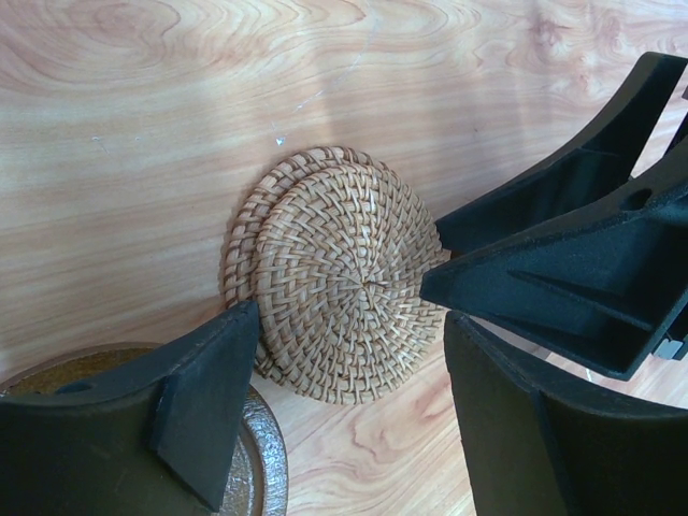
What's the distance to the spot at (88, 247) from the camera position? Roughly is fine. Answer in a sentence.

In camera coordinates, the spot at (88, 247) has a depth of 13 cm.

Would the spot at (310, 126) be farther from the viewpoint than the spot at (505, 235)? Reply YES or NO.

NO

Can you estimate how far the spot at (503, 268) is from the spot at (324, 383)? Roughly is fine. Answer in a sentence.

The straight-line distance between the spot at (324, 383) and the spot at (503, 268) is 8 cm.

Check which of the spot at (324, 383) and the spot at (9, 368) is farther from the camera. Answer in a sentence.

Between the spot at (324, 383) and the spot at (9, 368), the greater distance from the camera belongs to the spot at (324, 383).

Is the spot at (545, 350) or is the spot at (503, 268) the farther one from the camera? Answer in a sentence.

Checking the spot at (545, 350) against the spot at (503, 268), the farther from the camera turns out to be the spot at (545, 350).

Taking depth into account, what's the distance between the spot at (545, 350) and the spot at (88, 247)? Roughly is fine. Answer in a sentence.

The Euclidean distance from the spot at (545, 350) to the spot at (88, 247) measures 25 cm.

